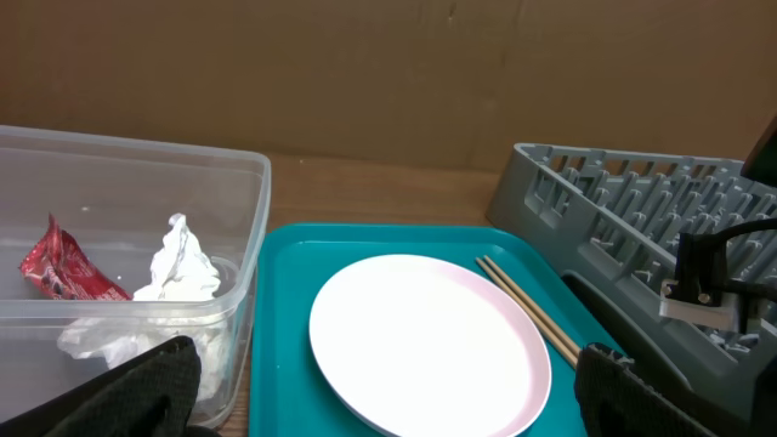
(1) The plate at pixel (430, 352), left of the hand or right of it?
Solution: right
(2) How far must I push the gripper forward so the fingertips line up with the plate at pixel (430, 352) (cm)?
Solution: 16.1
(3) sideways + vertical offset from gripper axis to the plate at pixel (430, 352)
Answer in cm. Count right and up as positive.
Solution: (3.3, -15.8)
